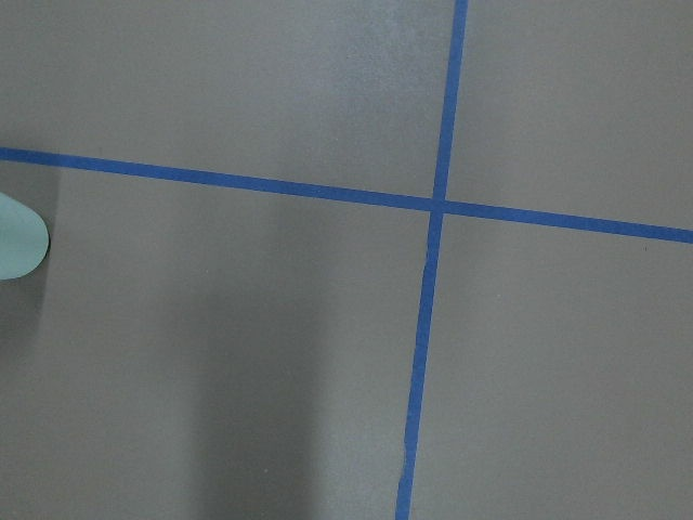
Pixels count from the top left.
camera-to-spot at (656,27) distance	39.3 cm.
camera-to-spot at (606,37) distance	39.3 cm.
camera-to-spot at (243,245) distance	38.8 cm.
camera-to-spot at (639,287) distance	38.1 cm.
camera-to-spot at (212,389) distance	38.0 cm.
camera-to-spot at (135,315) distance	38.5 cm.
